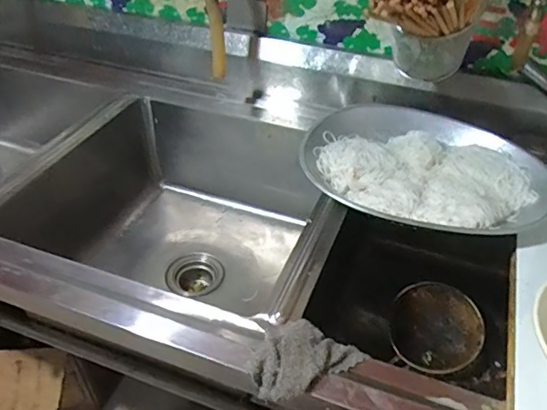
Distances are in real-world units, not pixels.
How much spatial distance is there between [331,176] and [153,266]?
0.440m

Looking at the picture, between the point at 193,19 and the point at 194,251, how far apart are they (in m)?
0.484

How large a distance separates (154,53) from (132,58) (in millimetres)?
73

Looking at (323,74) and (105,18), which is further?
(105,18)

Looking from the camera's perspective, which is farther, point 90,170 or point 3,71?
point 3,71

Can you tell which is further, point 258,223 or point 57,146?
point 258,223

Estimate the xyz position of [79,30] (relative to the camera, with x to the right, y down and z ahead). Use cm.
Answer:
(-44.2, -39.9, 115.6)

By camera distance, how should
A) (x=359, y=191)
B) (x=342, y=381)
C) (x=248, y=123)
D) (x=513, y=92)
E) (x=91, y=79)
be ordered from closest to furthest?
(x=342, y=381)
(x=359, y=191)
(x=513, y=92)
(x=248, y=123)
(x=91, y=79)

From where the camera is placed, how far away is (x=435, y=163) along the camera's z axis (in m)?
0.807

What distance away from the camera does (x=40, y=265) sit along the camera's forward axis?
0.692 meters

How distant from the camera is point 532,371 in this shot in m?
0.535

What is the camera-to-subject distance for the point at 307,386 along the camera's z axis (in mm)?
545

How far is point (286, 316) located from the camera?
63.0 cm

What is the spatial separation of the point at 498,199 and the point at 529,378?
28.6 centimetres

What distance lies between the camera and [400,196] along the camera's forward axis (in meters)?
0.744

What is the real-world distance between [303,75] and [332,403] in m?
0.666

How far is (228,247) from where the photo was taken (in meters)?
1.063

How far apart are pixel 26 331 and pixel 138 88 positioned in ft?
1.865

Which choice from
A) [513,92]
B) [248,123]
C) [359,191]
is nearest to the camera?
[359,191]

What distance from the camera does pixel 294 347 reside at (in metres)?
0.554

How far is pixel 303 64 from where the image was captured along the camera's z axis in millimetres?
1000

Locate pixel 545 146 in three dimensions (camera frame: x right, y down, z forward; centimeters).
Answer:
(45.7, -9.8, 84.2)

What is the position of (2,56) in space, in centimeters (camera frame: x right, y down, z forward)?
(-67.6, -37.0, 126.5)
